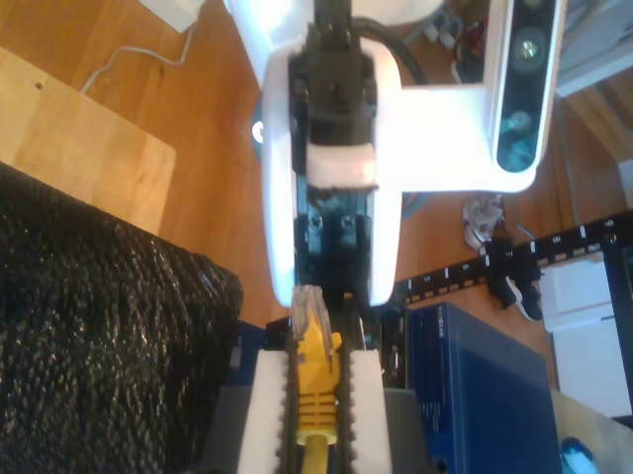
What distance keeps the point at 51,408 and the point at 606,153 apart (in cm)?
447.6

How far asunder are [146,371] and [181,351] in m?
0.043

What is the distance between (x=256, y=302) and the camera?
1928 mm

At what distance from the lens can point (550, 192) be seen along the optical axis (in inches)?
141.55

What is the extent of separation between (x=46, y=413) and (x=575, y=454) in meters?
0.591

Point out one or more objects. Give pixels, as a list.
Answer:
- cable (316, 390)
- clear plastic plug (302, 309)

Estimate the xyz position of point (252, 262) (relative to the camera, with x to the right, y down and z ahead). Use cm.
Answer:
(-23.2, 9.2, 196.0)

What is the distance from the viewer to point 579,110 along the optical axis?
13.063ft

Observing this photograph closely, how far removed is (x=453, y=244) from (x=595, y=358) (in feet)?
2.811

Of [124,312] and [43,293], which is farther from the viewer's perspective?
[124,312]

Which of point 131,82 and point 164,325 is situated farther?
point 131,82

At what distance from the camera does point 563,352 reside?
9.940 feet

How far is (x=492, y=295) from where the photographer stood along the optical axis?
3086 mm

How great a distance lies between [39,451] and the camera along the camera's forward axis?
1.559 ft

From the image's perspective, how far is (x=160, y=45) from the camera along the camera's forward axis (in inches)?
74.32

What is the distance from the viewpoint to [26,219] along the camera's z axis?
50.6 centimetres

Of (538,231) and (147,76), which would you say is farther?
(538,231)

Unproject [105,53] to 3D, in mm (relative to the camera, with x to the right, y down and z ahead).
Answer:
(-618, -511, 1718)
